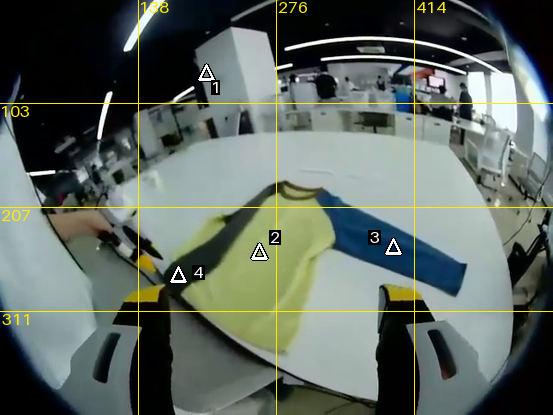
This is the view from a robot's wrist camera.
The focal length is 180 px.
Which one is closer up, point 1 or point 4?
point 4
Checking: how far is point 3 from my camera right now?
0.311m
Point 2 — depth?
0.392m
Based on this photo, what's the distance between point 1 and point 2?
3.723m
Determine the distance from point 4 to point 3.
0.470m
